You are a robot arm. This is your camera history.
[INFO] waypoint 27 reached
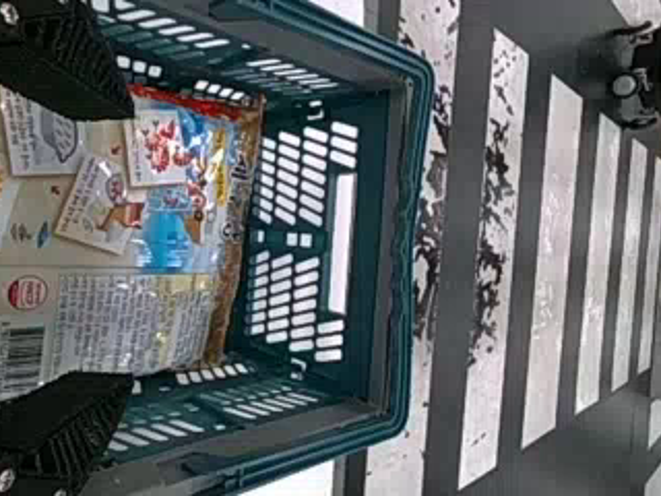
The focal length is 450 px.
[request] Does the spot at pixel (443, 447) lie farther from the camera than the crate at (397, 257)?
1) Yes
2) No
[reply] 1
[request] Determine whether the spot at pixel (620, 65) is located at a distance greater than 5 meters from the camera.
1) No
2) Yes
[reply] 1
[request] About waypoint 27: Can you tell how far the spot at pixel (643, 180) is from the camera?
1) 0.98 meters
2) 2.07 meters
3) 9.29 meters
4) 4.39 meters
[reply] 4
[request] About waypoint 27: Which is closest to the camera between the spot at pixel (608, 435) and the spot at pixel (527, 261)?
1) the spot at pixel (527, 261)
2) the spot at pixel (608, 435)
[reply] 1
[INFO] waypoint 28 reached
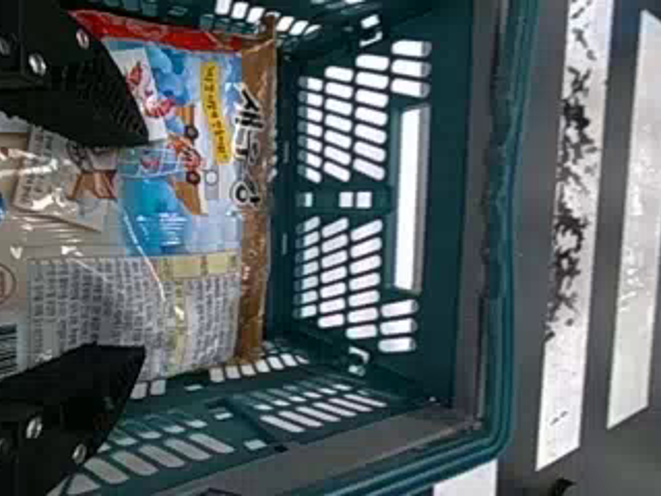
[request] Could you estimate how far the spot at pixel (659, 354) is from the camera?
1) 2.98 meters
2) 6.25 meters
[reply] 1
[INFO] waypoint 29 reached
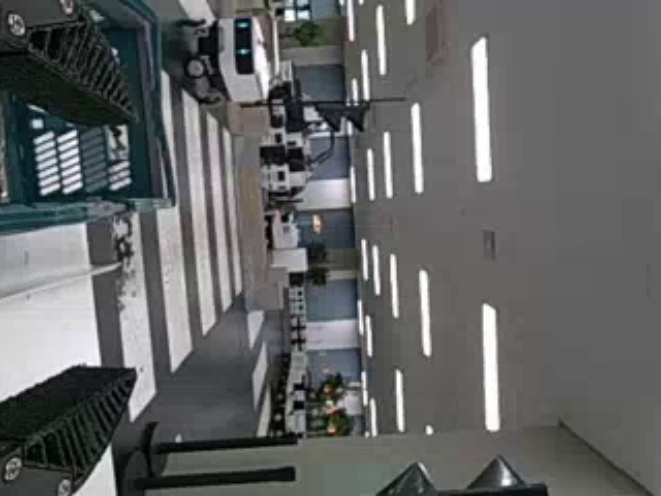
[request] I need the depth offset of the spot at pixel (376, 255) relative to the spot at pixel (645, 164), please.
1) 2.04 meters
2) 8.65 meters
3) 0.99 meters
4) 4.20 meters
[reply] 2
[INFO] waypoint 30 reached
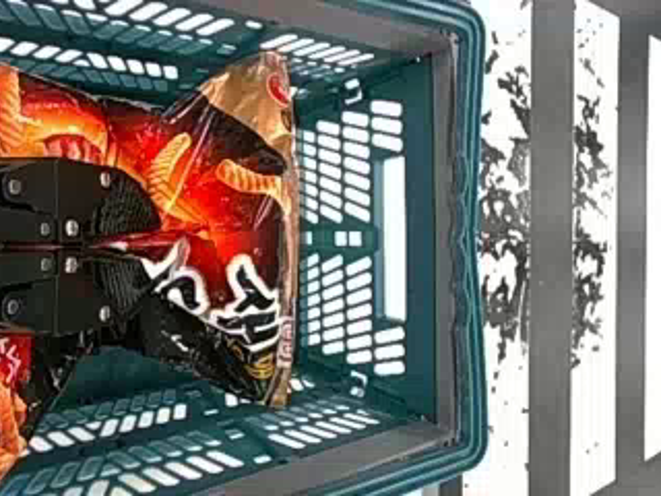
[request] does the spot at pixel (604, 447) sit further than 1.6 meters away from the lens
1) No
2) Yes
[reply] 2
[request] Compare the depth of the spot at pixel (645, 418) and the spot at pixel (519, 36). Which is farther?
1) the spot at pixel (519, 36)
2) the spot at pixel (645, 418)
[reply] 2
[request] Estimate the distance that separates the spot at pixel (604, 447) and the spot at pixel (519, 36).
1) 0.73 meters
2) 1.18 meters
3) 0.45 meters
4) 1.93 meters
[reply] 4
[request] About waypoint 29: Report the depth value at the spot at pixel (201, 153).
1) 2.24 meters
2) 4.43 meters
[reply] 2
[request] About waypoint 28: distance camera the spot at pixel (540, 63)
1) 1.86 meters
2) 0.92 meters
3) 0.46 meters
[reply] 1
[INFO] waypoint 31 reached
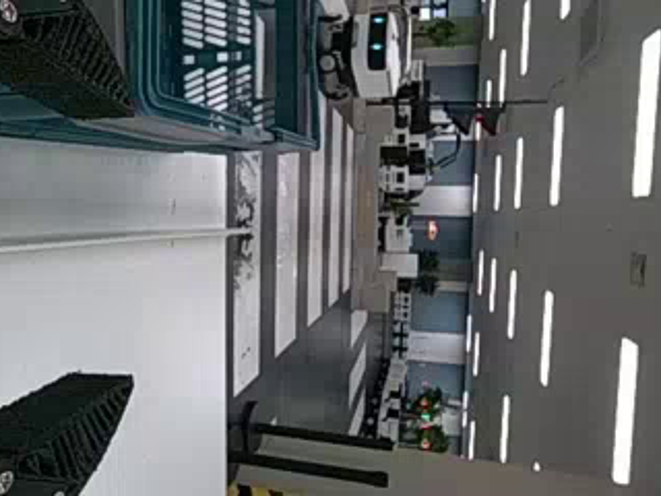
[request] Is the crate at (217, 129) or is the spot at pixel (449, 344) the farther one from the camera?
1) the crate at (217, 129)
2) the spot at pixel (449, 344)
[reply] 2
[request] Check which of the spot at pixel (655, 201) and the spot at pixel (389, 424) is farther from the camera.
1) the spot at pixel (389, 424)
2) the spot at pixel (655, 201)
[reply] 1
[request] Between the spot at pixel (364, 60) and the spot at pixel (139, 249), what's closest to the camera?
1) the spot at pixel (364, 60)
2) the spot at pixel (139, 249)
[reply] 2
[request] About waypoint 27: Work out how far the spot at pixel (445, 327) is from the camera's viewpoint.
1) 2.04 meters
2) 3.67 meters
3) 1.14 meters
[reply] 1
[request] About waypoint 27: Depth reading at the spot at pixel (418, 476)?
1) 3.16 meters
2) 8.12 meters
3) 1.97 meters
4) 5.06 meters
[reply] 3
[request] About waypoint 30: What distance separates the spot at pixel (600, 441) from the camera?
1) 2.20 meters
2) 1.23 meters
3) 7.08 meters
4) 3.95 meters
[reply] 1
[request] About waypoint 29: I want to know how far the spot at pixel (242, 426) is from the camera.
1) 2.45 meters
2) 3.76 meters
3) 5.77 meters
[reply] 3
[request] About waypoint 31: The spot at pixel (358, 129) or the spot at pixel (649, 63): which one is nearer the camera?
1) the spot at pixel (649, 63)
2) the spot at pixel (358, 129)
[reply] 1
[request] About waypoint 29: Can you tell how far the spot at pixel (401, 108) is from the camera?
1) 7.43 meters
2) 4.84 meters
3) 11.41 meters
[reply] 1
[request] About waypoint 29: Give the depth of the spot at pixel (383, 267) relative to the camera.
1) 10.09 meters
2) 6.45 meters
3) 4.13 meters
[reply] 1
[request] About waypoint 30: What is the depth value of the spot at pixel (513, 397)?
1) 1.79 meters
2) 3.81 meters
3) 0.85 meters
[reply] 1
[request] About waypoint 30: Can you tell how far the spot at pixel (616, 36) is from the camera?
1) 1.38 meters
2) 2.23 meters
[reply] 2
